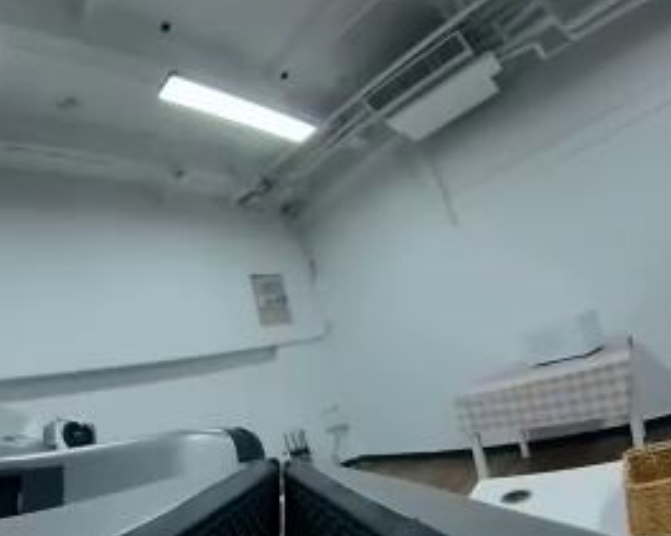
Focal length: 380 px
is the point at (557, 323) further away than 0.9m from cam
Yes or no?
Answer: yes
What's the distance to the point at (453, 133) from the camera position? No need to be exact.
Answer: around 3.3m
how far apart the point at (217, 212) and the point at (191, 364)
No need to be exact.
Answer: around 1.5m
